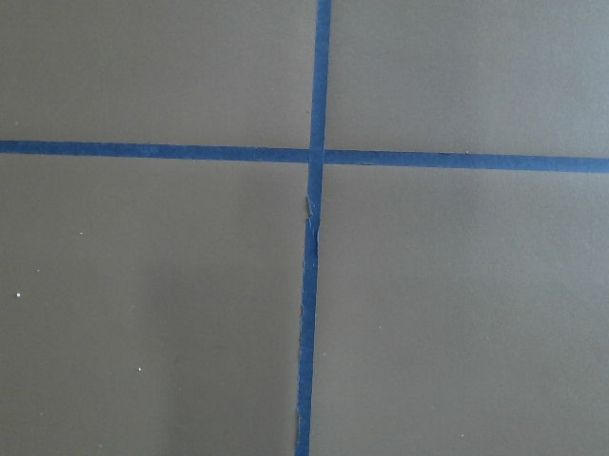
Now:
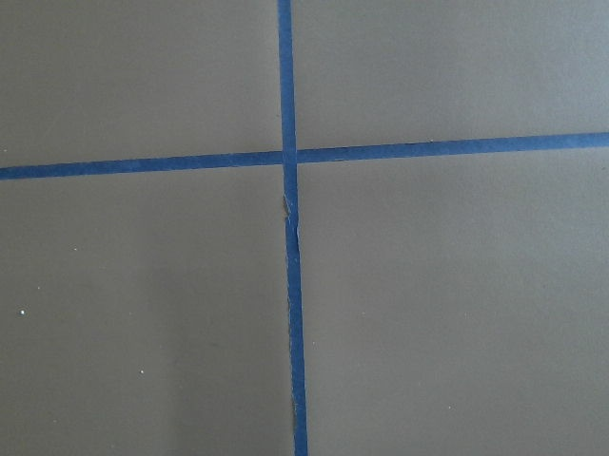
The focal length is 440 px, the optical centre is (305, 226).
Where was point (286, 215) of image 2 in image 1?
[308, 216]
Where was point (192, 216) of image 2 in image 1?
[208, 209]
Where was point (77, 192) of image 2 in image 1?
[89, 173]
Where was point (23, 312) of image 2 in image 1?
[19, 294]
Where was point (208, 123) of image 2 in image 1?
[234, 114]
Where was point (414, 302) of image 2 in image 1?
[434, 320]
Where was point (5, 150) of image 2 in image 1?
[16, 123]
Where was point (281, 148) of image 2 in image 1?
[308, 146]
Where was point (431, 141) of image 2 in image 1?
[466, 152]
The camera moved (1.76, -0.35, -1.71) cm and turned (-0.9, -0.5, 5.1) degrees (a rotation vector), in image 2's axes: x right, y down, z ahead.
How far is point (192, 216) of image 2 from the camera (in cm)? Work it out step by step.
Same point in image 1: (208, 209)
Lens distortion: small
Without the rotation = (208, 209) rotated by (0.9, 0.5, -5.1) degrees = (211, 211)
Shift in x = 211 − 192 = 19 px
Pixels from centre = 211 − 305 = -94 px
Depth = (focal length × move right − pixels from centre × move ahead) ÷ shift = (440 × 1.76 − (-94) × (-1.71)) ÷ 19 = (774.4 − 160.74) ÷ 19 = 613.66 ÷ 19 = 32.3 cm
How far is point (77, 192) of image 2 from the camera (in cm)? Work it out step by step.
Same point in image 1: (89, 173)
Lens distortion: small
Without the rotation = (89, 173) rotated by (0.9, 0.5, -5.1) degrees = (89, 185)
Shift in x = 89 − 77 = 12 px
Pixels from centre = 89 − 305 = -216 px
Depth = (focal length × move right − pixels from centre × move ahead) ÷ shift = (440 × 1.76 − (-216) × (-1.71)) ÷ 12 = (774.4 − 369.36) ÷ 12 = 405.04 ÷ 12 = 33.8 cm
